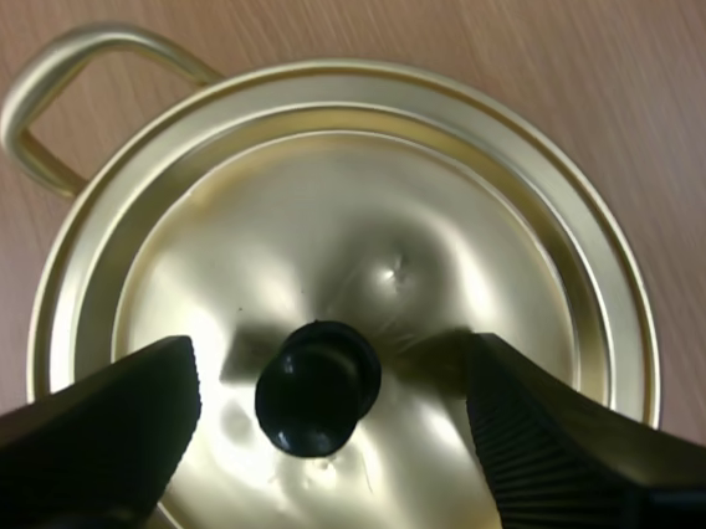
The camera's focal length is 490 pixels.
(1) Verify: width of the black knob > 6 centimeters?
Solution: No.
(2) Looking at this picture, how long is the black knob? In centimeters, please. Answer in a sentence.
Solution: In the real world, the longest dimension of the black knob is about 3.4 centimeters.
